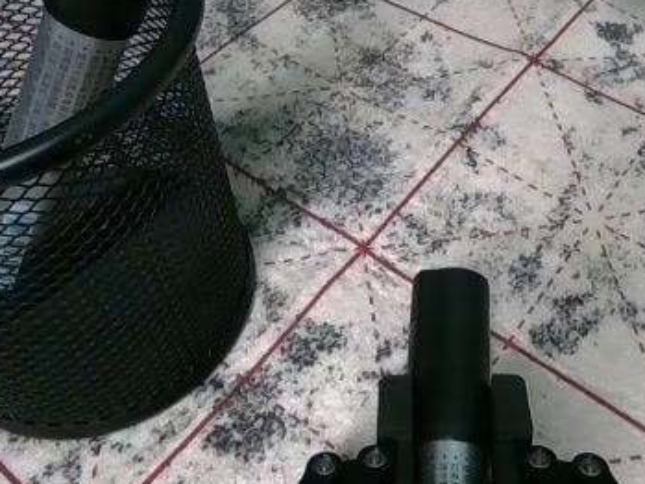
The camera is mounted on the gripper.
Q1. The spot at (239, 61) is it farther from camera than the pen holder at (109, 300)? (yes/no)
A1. yes

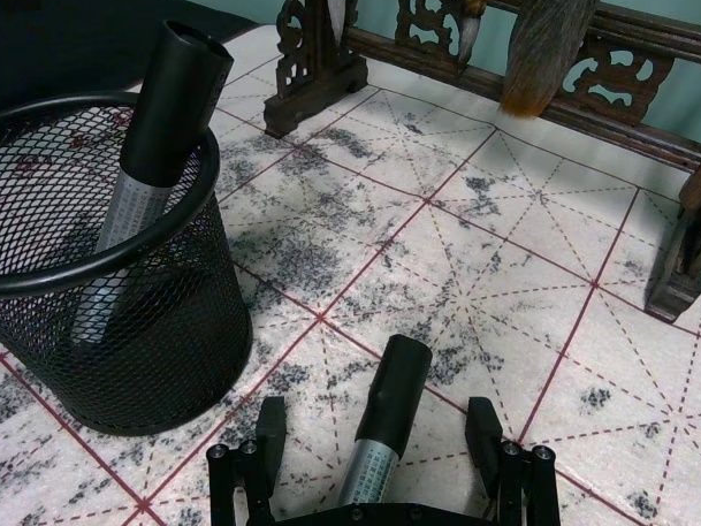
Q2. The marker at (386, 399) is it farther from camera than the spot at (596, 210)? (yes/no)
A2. no

